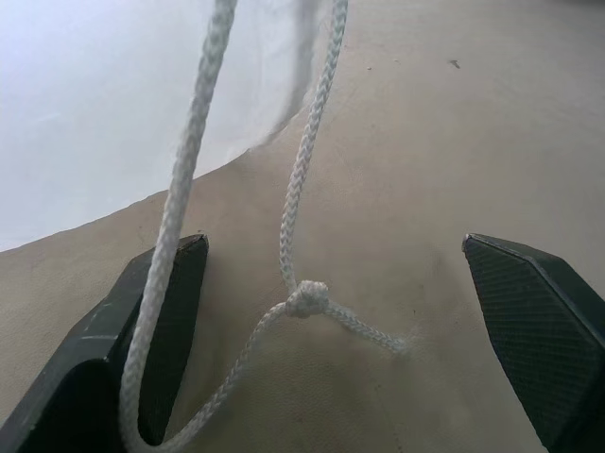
Work out how far the point at (514, 285) is from the camera's viewpoint. 3.1 inches
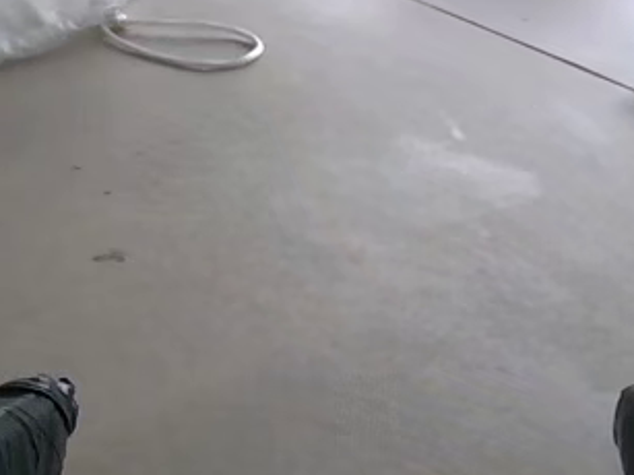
Work out how far the point at (168, 89) is from the camera's viewpoint. 11.9 inches
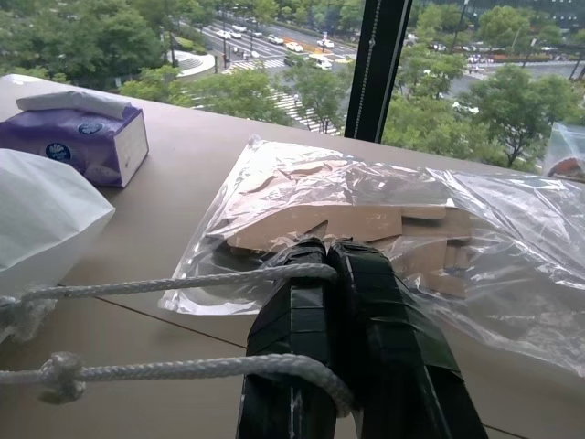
Work out how far the point at (510, 88) is from the camera's viewpoint. 35.3 inches
